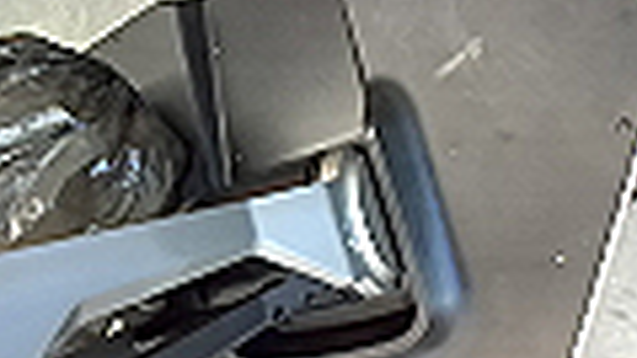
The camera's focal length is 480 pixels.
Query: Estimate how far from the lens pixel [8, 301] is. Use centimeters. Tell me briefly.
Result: The depth of pixel [8, 301] is 16.5 centimeters.
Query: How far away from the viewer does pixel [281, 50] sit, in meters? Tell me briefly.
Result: The distance between the lens and pixel [281, 50] is 0.510 meters.
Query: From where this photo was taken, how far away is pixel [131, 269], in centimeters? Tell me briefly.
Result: The distance from the camera to pixel [131, 269] is 20.4 centimeters.
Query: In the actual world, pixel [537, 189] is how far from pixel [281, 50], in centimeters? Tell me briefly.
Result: A straight line from pixel [537, 189] to pixel [281, 50] would be 29.4 centimeters long.
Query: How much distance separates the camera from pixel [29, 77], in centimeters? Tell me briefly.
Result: Pixel [29, 77] is at a depth of 36.4 centimeters.
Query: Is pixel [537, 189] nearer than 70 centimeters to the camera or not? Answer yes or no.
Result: Yes.
